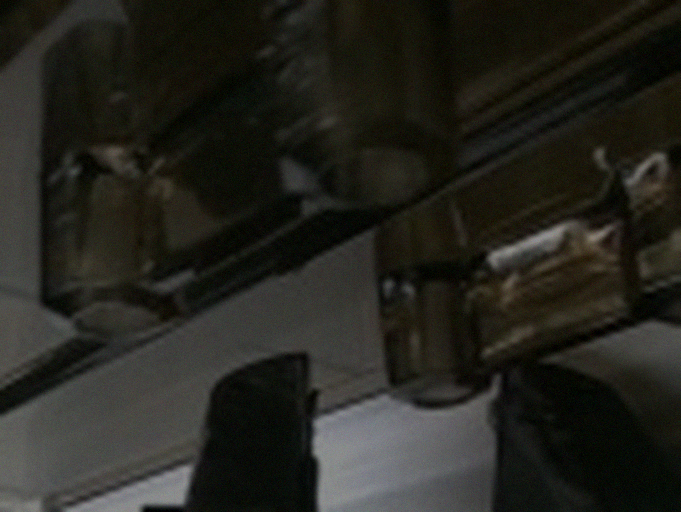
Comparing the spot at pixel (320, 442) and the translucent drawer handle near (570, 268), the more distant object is the spot at pixel (320, 442).
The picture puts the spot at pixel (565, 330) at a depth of eighty-five millimetres.
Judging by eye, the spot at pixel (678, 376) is eighty-six millimetres from the camera.
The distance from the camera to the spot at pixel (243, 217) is sixty-five millimetres.
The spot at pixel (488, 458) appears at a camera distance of one hundred six millimetres.
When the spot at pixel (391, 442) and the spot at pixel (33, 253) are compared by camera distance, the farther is the spot at pixel (391, 442).
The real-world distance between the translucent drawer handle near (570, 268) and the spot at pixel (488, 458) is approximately thirty-one millimetres.
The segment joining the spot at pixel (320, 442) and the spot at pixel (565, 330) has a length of forty-five millimetres.
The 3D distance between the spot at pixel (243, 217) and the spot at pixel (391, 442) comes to sixty-five millimetres.
